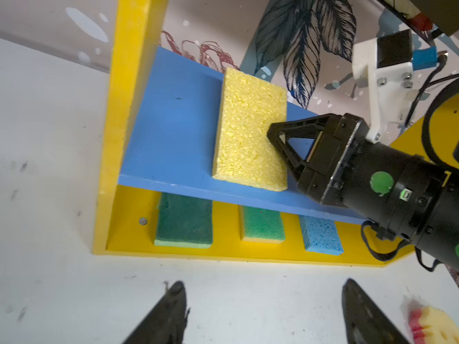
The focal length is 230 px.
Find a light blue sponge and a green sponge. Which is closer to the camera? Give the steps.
Light blue sponge: pixel (318, 230), depth ≈ 41.4 cm
Green sponge: pixel (185, 212), depth ≈ 30.3 cm
Depths: 30.3 < 41.4
Closer to the camera: green sponge
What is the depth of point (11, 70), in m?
0.338
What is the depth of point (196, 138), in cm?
23.6
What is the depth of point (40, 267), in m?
0.228
